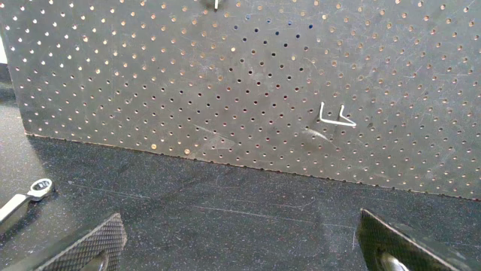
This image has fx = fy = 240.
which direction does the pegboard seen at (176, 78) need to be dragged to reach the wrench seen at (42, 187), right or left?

left

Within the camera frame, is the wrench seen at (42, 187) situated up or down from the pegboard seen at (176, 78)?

down

